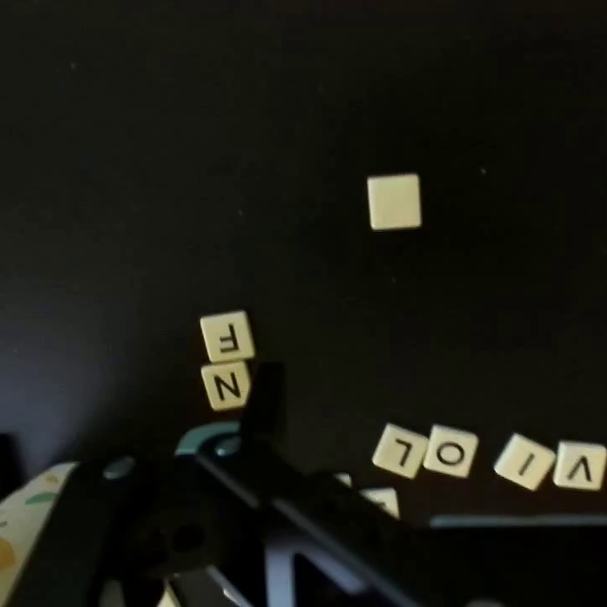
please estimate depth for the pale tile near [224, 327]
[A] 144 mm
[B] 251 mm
B

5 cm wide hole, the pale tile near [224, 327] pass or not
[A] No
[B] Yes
B

